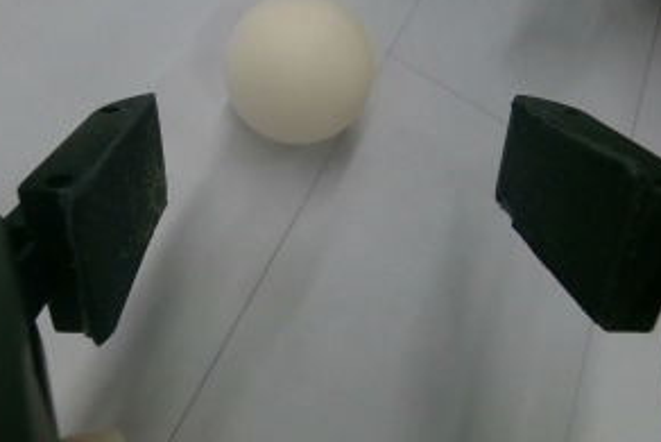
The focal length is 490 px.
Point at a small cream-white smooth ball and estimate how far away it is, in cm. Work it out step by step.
Location: (299, 48)
Endpoints: (227, 69), (372, 69)
Span in pixels = 372 − 227 = 145 px
Physical span ≈ 3.8 cm
Depth = focal length × physical span ÷ span in pixels = 490 × 3.8 ÷ 145 = 12.8 cm
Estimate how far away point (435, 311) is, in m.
0.137
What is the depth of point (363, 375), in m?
0.126
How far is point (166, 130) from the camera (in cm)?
14.1
